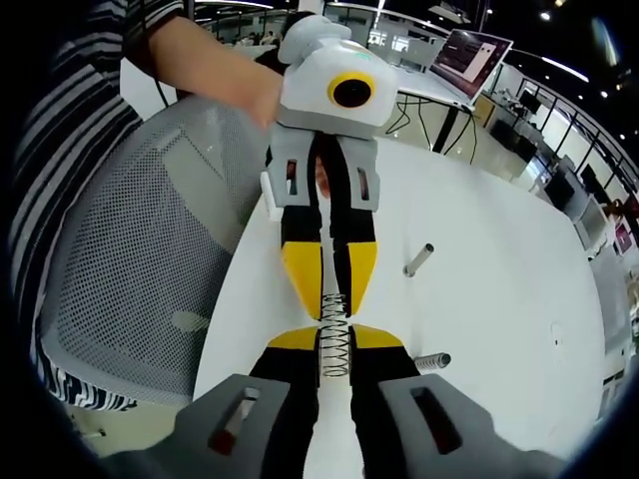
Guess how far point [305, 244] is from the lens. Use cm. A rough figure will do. about 12 cm
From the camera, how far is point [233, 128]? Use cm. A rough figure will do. about 28 cm
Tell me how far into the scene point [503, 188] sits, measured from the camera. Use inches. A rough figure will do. about 17 in
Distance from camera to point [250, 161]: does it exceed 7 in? yes
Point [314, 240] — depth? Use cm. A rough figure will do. about 12 cm
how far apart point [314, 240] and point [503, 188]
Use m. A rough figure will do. about 0.62 m
